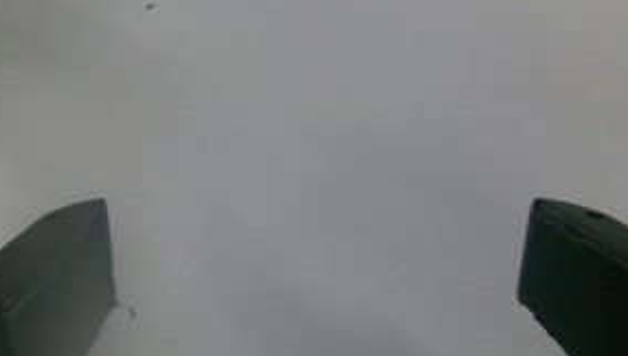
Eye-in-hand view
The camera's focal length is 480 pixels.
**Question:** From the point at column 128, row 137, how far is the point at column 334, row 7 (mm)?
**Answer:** 128mm

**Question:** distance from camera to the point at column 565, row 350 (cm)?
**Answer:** 8.8cm

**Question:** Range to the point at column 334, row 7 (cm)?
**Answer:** 25.4cm

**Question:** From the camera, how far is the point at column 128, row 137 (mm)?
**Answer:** 199mm

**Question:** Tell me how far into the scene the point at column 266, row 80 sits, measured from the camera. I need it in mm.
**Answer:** 219mm

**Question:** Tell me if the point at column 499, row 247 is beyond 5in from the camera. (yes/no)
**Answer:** yes

